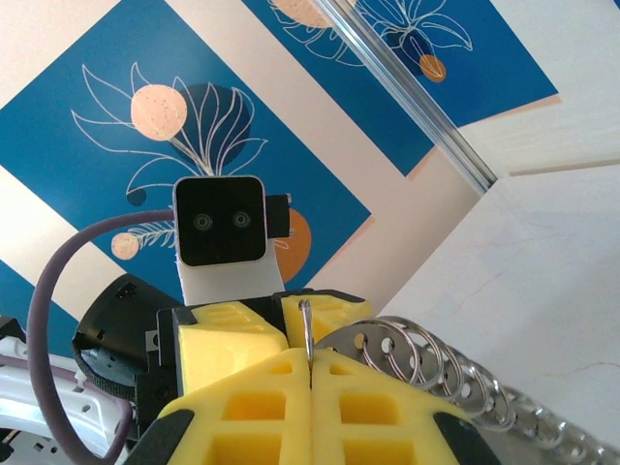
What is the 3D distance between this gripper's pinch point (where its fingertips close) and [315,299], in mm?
61

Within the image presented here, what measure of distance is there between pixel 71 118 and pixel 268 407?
2.528 feet

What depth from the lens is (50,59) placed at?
66.3cm

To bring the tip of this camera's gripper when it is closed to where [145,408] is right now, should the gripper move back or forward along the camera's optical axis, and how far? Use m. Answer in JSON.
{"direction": "forward", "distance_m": 0.062}

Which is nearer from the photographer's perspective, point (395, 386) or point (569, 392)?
point (395, 386)

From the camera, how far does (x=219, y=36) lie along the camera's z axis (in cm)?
71.9

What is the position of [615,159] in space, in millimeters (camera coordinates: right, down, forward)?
(457, -109, 560)

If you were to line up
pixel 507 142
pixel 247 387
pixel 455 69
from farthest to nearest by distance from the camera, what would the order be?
pixel 507 142 → pixel 455 69 → pixel 247 387

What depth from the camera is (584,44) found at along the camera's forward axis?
0.47m

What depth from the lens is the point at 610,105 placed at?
0.50 m

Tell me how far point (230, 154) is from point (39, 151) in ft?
1.09

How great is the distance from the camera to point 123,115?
0.69 meters

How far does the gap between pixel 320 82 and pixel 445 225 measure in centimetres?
40.4

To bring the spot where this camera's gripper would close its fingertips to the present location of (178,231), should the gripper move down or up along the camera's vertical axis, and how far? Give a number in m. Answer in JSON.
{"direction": "up", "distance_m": 0.034}

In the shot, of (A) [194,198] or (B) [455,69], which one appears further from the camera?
(B) [455,69]

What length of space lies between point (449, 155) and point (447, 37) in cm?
26.6

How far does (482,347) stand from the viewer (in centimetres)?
48.0

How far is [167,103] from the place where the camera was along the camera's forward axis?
0.71m

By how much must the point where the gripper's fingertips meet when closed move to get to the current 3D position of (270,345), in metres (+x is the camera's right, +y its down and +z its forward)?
(-0.011, -0.005, 0.004)

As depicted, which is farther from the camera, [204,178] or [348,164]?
[348,164]

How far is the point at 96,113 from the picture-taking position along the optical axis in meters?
0.68

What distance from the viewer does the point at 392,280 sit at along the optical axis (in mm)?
816

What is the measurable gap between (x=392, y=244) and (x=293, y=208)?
228 millimetres

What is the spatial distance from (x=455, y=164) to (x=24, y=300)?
887mm

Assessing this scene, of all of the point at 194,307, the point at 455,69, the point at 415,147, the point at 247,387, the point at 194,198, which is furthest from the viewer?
the point at 415,147

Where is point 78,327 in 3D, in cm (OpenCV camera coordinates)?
(-13.5, 5.6, 22.3)

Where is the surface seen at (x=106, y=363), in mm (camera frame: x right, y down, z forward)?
(-124, 80, 231)
